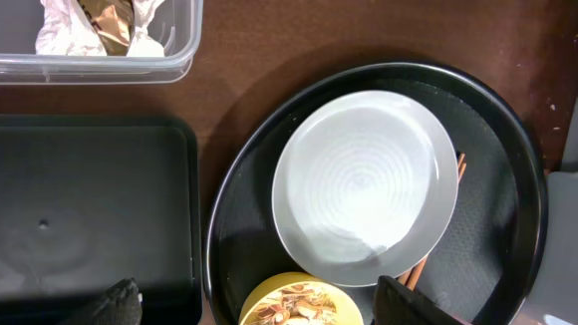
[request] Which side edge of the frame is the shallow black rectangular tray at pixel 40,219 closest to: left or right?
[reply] Left.
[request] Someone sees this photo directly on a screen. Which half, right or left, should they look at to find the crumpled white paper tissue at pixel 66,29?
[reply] Left.
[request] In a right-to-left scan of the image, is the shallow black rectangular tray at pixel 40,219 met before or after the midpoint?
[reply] After.
